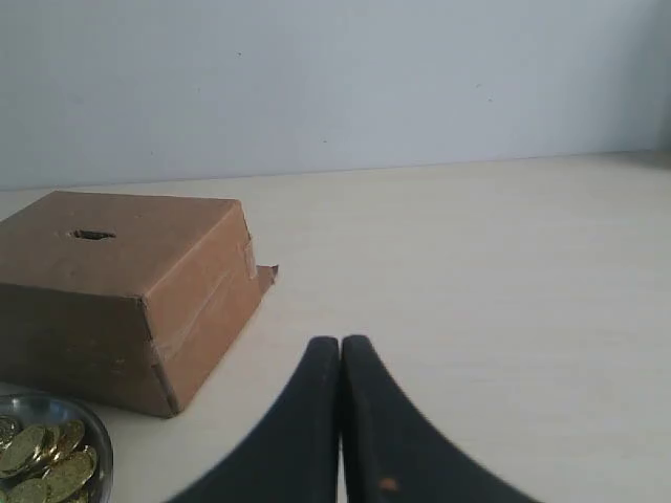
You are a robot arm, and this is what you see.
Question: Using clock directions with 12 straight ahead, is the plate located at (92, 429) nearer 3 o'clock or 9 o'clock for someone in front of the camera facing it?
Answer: 3 o'clock

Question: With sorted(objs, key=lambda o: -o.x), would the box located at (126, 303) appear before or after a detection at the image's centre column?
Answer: After

